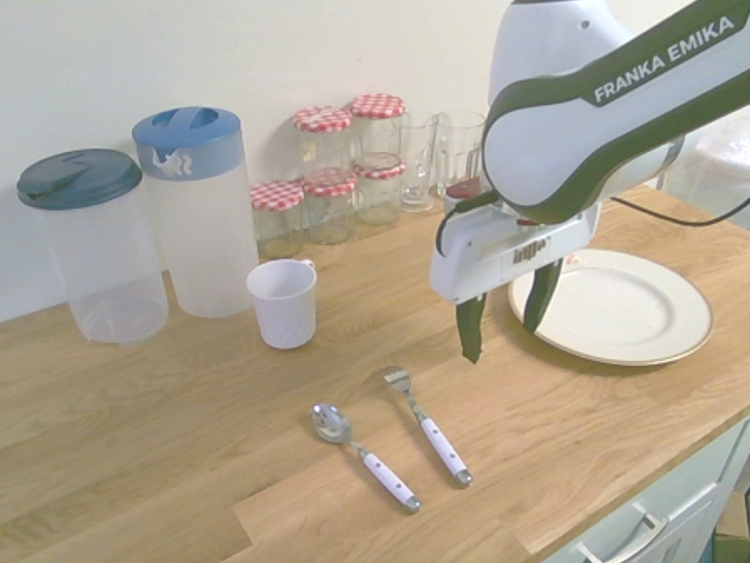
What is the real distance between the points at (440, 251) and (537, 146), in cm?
17.3
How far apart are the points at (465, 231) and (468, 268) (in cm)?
3.7
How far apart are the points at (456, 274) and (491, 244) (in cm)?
4.5
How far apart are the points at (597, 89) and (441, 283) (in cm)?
24.1
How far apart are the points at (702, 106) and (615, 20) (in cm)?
17.0
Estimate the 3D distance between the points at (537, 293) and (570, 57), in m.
0.266
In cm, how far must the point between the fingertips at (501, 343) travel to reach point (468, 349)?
5.1
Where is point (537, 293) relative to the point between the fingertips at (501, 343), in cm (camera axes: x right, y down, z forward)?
3.5, -5.4, -1.4
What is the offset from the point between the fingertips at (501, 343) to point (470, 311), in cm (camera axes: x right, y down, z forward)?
-4.4, -3.4, -7.4
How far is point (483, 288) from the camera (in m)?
0.615
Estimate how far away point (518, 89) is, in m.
0.435
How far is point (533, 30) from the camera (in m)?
0.495
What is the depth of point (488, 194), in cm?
58.1
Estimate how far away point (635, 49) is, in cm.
37.0
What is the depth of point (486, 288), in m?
0.619
